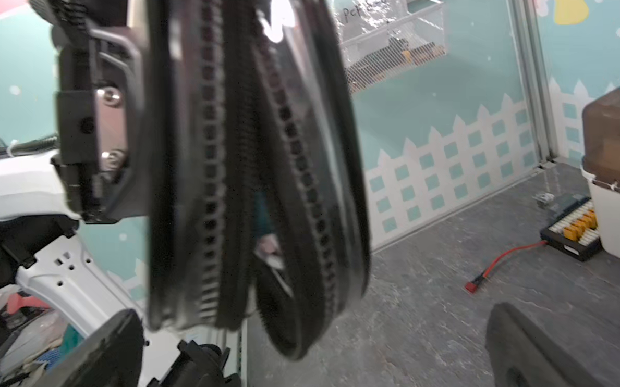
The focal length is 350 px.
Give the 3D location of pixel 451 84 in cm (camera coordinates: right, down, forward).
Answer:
(30.3, -21.9, 72.2)

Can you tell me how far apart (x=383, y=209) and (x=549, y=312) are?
1.183ft

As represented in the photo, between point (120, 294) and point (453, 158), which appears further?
point (453, 158)

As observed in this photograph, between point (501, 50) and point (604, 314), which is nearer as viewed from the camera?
point (604, 314)

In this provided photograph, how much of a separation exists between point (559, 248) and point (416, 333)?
255mm

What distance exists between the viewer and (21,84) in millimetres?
583

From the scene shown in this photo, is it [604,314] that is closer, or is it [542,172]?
[604,314]

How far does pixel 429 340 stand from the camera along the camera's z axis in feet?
1.731

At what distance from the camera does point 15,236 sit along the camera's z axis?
37.8 cm

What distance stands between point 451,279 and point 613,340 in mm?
206

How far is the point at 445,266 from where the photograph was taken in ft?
2.065

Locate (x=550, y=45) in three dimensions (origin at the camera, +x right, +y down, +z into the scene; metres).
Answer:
(0.488, -0.280, 0.672)

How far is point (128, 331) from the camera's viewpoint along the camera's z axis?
9.6 cm

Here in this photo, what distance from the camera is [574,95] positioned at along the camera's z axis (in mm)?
676

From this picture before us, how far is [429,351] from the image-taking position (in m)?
0.513

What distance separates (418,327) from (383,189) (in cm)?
29.9

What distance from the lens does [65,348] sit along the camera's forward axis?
2.622 ft
